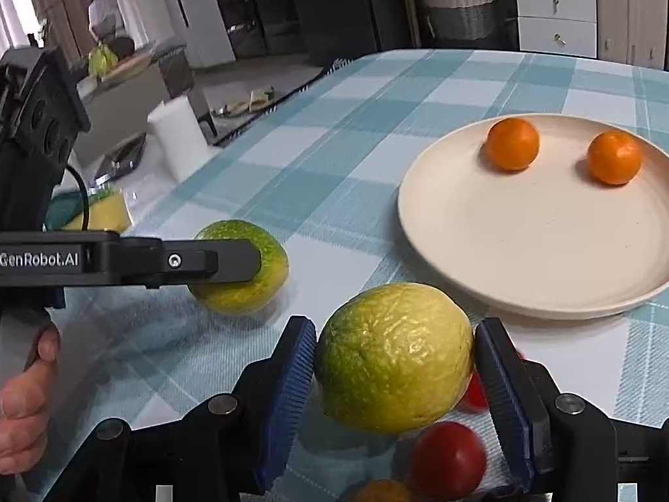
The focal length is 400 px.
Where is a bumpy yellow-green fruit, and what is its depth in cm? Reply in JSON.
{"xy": [394, 357], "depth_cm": 10.1}
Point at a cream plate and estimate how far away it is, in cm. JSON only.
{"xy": [545, 263], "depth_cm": 20.1}
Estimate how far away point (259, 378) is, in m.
0.086
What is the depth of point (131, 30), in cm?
247.8
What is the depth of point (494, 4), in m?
1.751
